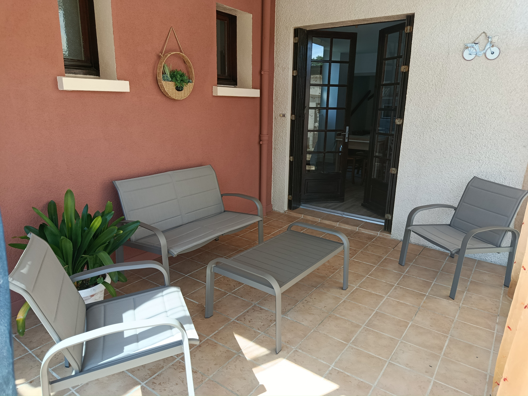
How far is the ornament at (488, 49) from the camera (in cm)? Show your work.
Opposite edges: (463, 51), (499, 50)
Real size ≈ 33.4 cm
Size in pixels = sqrt((499 - 463)^2 + (51 - 50)^2) = 36 px
Focal length ≈ 370 px
Distance from the camera = focal length * real size / size in pixels = 370 * 33.4 / 36 = 343.3 cm
